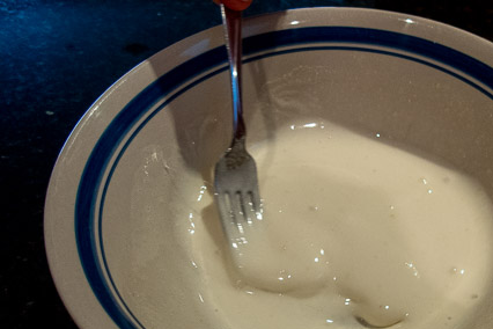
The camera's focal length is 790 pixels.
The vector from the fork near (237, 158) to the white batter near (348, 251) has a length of 8 cm.
